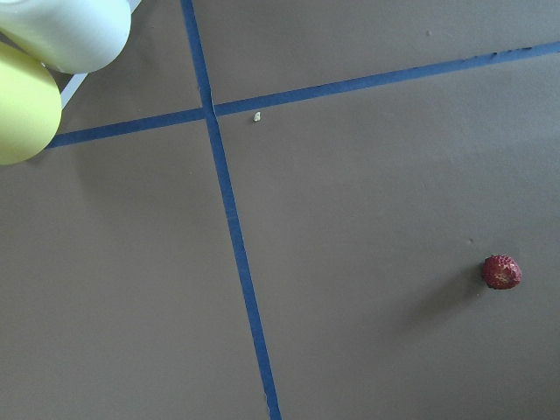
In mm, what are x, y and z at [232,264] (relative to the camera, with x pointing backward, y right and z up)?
(-351, -41, -45)

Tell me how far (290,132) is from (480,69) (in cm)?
18.4

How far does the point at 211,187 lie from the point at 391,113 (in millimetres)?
172

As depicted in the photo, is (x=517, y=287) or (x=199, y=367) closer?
(x=199, y=367)

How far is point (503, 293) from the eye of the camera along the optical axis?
14.69 inches

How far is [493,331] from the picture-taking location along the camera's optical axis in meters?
0.373

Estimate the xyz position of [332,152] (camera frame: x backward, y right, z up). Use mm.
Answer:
(-357, 45, 52)

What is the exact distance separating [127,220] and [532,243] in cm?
36.3

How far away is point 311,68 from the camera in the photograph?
13.95 inches

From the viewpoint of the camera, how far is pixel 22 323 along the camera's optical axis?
0.336 m

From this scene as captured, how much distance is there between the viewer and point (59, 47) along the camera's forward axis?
0.226 meters

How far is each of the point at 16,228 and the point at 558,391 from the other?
0.505m

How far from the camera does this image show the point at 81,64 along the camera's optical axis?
9.92 inches

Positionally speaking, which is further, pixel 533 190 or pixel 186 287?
pixel 533 190

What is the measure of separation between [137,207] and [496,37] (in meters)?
0.354

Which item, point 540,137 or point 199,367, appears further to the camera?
point 540,137

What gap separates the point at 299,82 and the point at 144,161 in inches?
5.85

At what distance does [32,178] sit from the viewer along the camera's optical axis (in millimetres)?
335

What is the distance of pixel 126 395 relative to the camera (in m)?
0.344

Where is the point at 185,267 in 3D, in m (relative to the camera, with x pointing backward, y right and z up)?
(-0.347, -0.081, -0.047)

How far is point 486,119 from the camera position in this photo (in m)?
0.369
